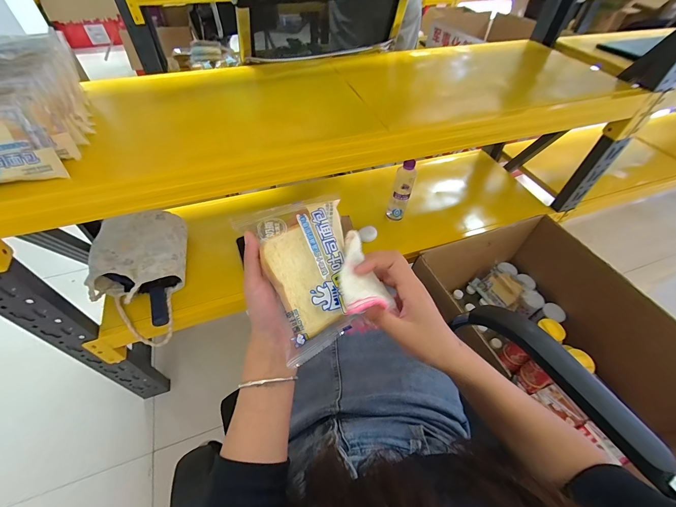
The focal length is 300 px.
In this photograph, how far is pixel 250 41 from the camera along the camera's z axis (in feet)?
2.22

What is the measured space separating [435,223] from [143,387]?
1073 mm

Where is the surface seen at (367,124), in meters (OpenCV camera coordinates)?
(0.061, -0.264, 0.613)

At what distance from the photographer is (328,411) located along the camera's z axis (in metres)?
0.40

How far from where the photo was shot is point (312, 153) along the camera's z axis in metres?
0.68

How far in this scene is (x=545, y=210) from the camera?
3.230 feet

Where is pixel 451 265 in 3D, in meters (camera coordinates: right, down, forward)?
(0.382, 0.040, 1.011)

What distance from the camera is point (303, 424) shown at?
0.40 m

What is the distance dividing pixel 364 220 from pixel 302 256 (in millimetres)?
838

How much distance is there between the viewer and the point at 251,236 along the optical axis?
29.9 centimetres

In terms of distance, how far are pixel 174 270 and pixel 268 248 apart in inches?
20.99

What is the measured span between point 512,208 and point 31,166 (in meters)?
1.25

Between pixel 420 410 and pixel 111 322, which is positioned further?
pixel 111 322

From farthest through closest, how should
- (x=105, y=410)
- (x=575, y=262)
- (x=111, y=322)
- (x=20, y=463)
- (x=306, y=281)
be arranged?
(x=105, y=410)
(x=20, y=463)
(x=575, y=262)
(x=111, y=322)
(x=306, y=281)

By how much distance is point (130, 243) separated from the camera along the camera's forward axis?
0.71 meters

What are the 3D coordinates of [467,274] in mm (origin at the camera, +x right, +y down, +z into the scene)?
(446, 71, 1034)

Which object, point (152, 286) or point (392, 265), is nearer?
point (392, 265)

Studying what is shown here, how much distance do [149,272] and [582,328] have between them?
1.21 meters

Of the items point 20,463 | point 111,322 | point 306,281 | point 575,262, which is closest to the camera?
point 306,281

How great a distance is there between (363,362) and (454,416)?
0.15 meters

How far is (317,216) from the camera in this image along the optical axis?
308mm

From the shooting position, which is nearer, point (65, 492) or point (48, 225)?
point (48, 225)

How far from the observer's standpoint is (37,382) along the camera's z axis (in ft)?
4.82
